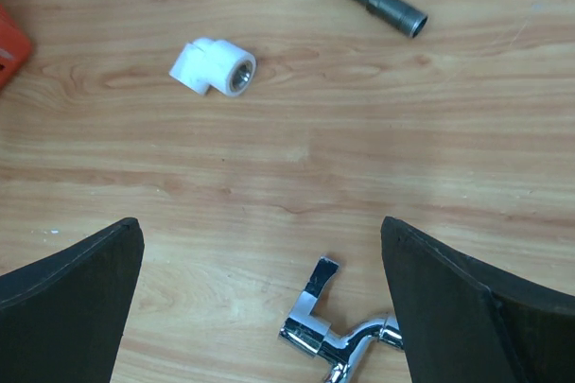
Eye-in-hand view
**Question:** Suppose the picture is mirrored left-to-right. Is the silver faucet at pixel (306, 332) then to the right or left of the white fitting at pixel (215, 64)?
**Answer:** left

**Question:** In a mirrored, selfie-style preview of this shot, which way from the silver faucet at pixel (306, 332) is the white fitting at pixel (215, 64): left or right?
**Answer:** right

